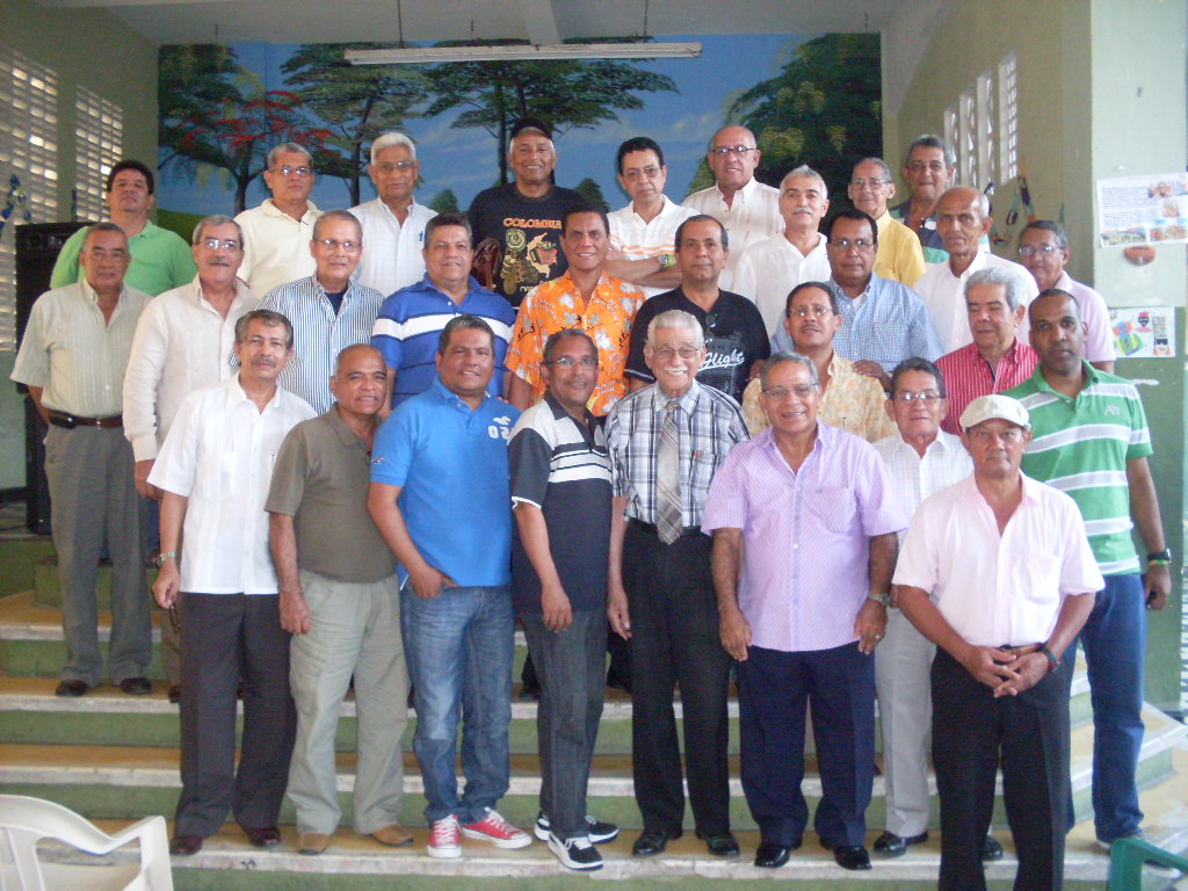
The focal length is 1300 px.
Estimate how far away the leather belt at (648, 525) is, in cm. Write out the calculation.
Edges: (627, 523), (701, 529)
Physical size ≈ 23.8 cm
Apparent size = √((701 - 627)² + (529 - 523)²) = 74 px
Distance = focal length · physical size / apparent size = 1300 · 23.8 / 74 = 418.1 cm
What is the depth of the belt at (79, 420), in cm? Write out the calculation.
Edges: (46, 418), (122, 424)
Physical size ≈ 27.8 cm
Apparent size = √((122 - 46)² + (424 - 418)²) = 76 px
Distance = focal length · physical size / apparent size = 1300 · 27.8 / 76 = 475.5 cm
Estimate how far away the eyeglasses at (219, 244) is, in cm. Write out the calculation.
Edges: (203, 243), (241, 245)
Physical size ≈ 13.6 cm
Apparent size = √((241 - 203)² + (245 - 243)²) = 38 px
Distance = focal length · physical size / apparent size = 1300 · 13.6 / 38 = 465.3 cm
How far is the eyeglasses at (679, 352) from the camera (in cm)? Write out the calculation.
Edges: (647, 350), (705, 352)
Physical size ≈ 17.9 cm
Apparent size = √((705 - 647)² + (352 - 350)²) = 58 px
Distance = focal length · physical size / apparent size = 1300 · 17.9 / 58 = 401.2 cm
